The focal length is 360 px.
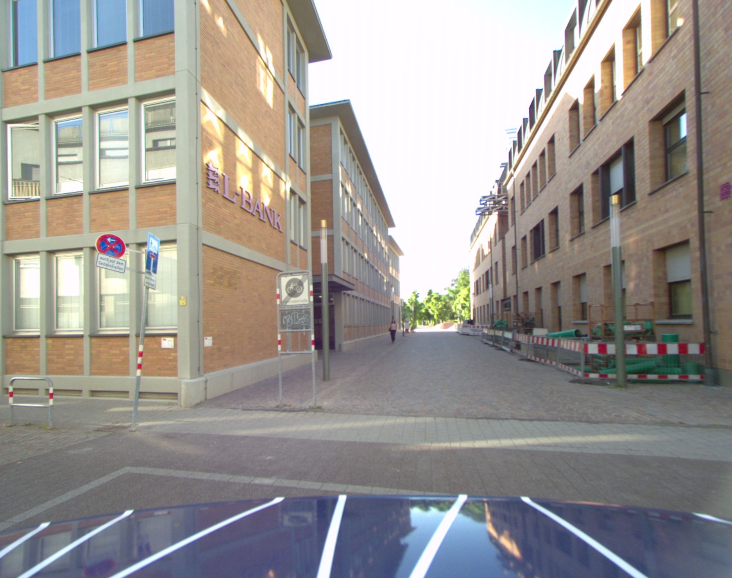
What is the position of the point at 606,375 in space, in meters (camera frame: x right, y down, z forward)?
(5.93, 2.17, 9.13)

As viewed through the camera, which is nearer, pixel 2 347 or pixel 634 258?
pixel 2 347

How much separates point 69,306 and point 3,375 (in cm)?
243

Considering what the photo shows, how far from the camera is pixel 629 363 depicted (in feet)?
30.8

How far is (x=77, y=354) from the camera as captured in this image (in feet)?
24.4

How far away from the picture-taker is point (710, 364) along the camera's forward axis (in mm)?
8365

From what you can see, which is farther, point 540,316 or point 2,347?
point 540,316

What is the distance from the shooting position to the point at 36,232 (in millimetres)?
7852

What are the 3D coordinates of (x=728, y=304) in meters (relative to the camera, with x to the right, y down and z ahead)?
(7.80, 0.38, 8.26)

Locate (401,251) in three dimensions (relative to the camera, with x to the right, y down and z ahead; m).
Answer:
(5.24, -5.79, 57.46)

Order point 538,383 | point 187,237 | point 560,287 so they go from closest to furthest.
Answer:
point 187,237 → point 538,383 → point 560,287

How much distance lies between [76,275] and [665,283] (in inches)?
609

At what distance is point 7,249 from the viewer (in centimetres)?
792

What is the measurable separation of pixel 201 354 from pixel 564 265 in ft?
55.6

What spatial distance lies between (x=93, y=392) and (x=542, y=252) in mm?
23132

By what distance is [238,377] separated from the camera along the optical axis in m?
8.44

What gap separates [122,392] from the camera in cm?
708

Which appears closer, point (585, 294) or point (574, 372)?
point (574, 372)

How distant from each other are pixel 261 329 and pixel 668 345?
10.5 m

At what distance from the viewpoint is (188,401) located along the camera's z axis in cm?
667

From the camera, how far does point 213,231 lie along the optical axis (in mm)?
8164

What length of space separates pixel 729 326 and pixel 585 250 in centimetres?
773

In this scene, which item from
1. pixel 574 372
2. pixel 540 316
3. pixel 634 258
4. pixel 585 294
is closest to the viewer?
pixel 574 372
